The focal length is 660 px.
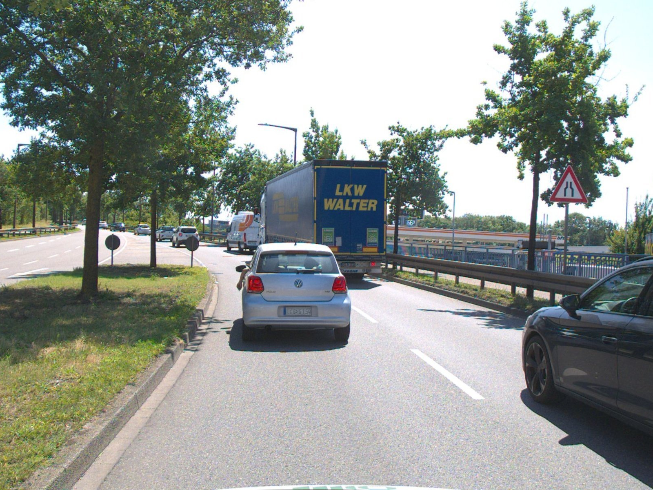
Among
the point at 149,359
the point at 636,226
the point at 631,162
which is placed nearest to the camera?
the point at 149,359

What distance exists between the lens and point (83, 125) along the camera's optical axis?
13419mm

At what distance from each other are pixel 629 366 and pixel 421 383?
257 cm

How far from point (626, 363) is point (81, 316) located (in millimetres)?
8670

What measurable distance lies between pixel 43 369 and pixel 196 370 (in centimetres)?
166

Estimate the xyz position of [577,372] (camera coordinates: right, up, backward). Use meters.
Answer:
(2.20, -1.07, -5.84)

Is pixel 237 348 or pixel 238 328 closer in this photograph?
pixel 237 348

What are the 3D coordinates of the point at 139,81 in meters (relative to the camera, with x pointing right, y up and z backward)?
(-3.32, 2.77, -11.62)

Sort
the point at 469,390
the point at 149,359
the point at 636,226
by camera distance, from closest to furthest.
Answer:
the point at 469,390 < the point at 149,359 < the point at 636,226

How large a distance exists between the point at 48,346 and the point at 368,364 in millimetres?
3981

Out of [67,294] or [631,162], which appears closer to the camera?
[67,294]

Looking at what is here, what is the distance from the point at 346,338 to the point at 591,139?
7846mm

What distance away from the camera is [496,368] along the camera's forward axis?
26.3 feet

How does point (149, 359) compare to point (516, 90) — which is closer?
point (149, 359)

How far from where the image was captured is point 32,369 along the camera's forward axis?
6883 mm

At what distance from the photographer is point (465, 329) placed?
11.5 m

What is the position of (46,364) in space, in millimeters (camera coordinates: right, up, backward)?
(-3082, -1248, -7175)

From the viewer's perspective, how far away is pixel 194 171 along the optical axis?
1021 inches

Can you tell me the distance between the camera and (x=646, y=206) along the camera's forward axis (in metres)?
46.6

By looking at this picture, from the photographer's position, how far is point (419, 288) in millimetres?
20543

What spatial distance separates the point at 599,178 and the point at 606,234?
33625 millimetres

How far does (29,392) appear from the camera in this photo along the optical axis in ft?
19.3

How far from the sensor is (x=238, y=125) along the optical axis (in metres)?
27.8
